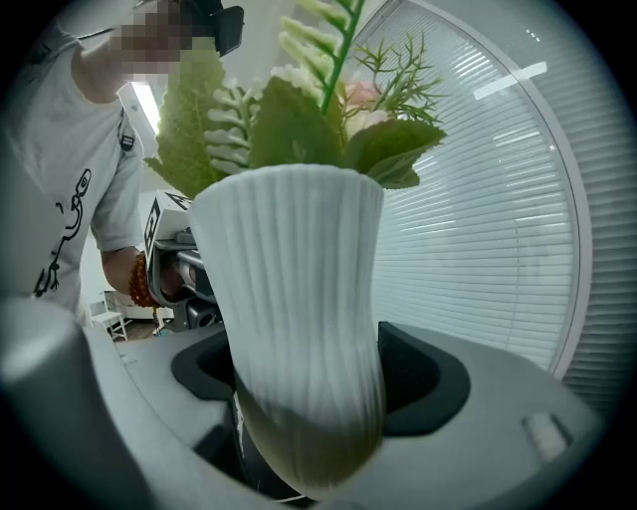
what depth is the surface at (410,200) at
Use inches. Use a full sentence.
Measured from the camera, the surface at (410,200) is 18.3 in away.
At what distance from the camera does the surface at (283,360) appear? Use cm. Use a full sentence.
In camera coordinates, the surface at (283,360) has a depth of 5.3 cm.
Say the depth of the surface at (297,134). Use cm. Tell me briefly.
The surface at (297,134) sits 5.1 cm from the camera.
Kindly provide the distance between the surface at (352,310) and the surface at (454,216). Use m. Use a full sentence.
A straight line from the surface at (352,310) to the surface at (454,216) would be 0.492 m long.
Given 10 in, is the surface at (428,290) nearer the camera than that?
no
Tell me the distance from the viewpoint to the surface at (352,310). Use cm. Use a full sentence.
The surface at (352,310) lies at roughly 6.1 cm from the camera.
